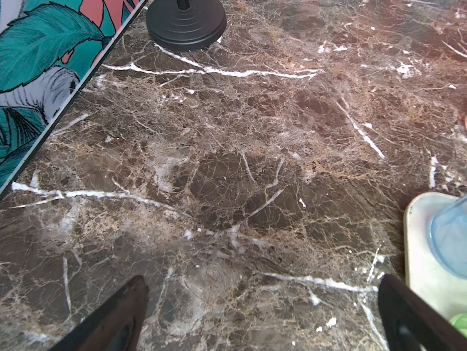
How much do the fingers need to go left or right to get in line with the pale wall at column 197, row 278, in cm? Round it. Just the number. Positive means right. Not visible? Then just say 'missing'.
missing
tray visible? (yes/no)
yes
